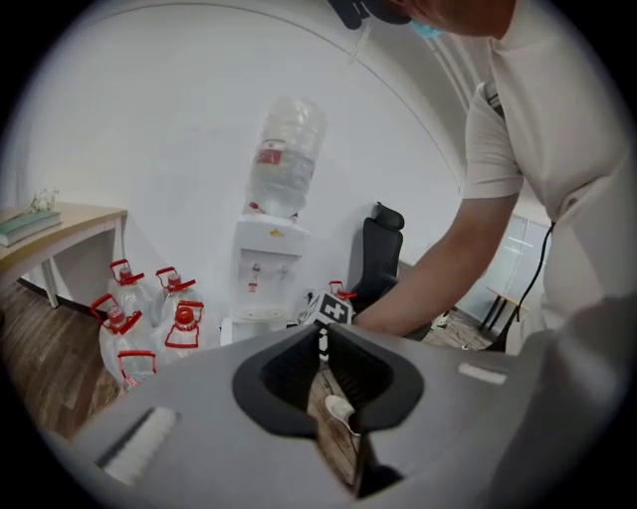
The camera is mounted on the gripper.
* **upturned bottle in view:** Y
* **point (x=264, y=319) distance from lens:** 60.7 cm
